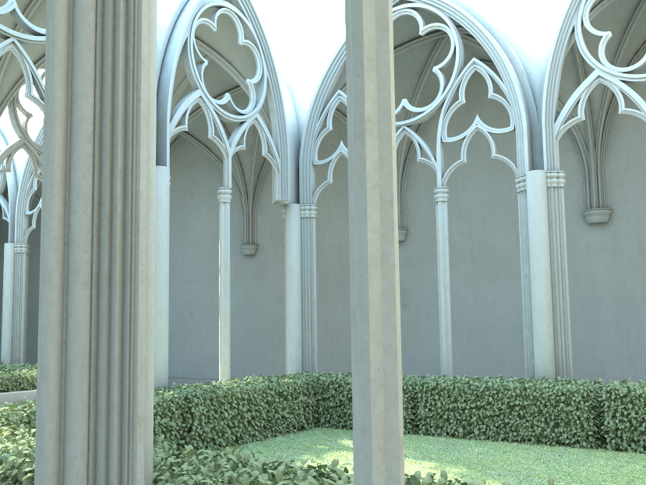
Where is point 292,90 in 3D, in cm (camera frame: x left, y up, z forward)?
(64, 322, 1470)

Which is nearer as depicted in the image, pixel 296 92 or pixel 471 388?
pixel 471 388

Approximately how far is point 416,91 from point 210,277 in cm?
822

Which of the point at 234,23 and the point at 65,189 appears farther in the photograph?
the point at 234,23

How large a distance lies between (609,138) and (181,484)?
1315cm

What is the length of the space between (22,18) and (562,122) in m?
7.77

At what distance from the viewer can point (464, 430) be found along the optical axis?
10108 mm

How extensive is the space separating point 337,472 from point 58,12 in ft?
9.44

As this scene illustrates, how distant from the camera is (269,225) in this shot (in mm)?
19046

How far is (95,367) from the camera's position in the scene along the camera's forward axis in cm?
336

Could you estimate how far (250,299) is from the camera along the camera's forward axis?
19.2 metres

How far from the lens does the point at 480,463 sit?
8.18 m

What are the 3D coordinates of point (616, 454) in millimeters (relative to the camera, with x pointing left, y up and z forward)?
(-3697, -2673, 8670)

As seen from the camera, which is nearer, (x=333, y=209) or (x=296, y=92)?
(x=296, y=92)

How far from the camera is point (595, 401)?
29.8ft

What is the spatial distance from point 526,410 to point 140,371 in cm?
748

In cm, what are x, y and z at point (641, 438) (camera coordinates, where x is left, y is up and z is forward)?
(-405, -249, 876)

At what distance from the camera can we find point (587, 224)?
14448mm

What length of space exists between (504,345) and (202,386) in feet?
25.9

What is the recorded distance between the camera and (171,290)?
2089 cm

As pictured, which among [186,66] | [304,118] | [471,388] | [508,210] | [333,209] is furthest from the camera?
[333,209]

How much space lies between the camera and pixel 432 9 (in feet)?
39.8

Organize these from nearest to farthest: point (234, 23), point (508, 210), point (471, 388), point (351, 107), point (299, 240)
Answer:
point (351, 107) → point (471, 388) → point (234, 23) → point (299, 240) → point (508, 210)
